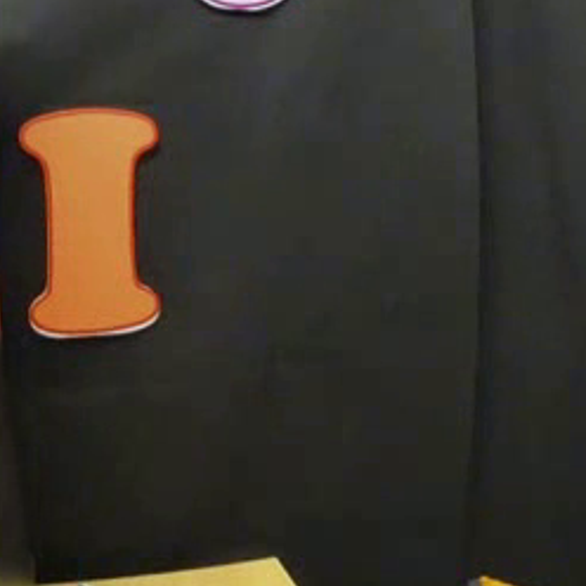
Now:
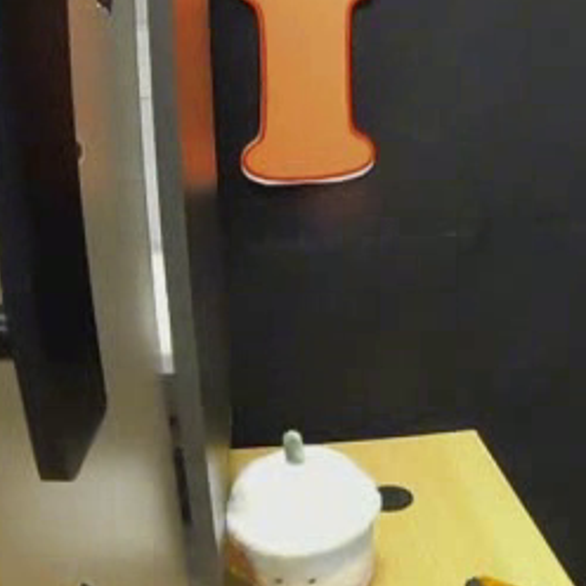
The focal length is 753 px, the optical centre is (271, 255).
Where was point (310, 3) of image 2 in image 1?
[95, 157]
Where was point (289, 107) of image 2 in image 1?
[75, 261]
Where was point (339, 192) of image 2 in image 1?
[126, 343]
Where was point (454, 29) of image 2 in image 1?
[235, 176]
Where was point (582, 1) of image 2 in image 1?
[362, 143]
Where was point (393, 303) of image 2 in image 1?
[183, 442]
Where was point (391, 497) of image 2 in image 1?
out of view
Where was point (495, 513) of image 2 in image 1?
out of view
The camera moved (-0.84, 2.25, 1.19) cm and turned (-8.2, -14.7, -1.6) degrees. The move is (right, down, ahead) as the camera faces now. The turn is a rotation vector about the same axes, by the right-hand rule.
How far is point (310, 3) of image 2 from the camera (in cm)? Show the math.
Match in image 1: (95, 157)
Lens distortion: too large to triangulate
Depth by eye ≈ 27.8 cm
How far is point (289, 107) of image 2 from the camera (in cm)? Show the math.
Match in image 1: (75, 261)
Lens distortion: too large to triangulate
Depth by eye ≈ 29.0 cm
